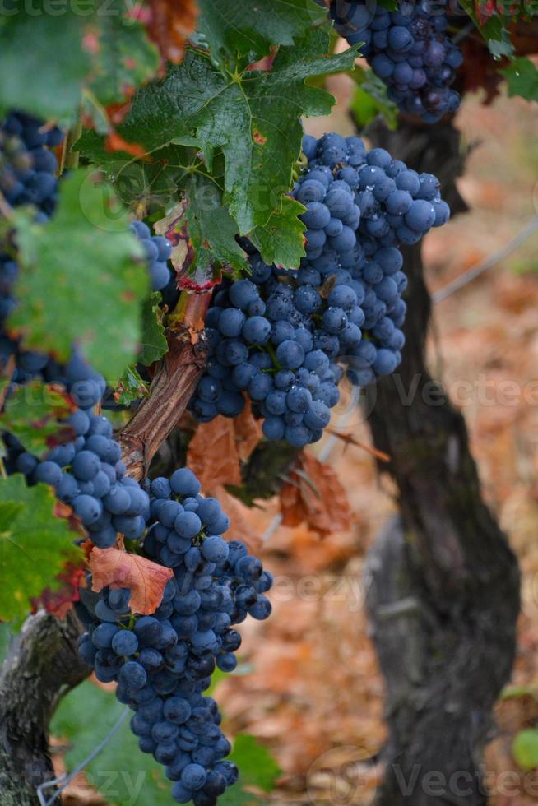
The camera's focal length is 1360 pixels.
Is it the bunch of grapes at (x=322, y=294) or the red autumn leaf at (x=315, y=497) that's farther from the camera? the red autumn leaf
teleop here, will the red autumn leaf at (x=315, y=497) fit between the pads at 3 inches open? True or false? true
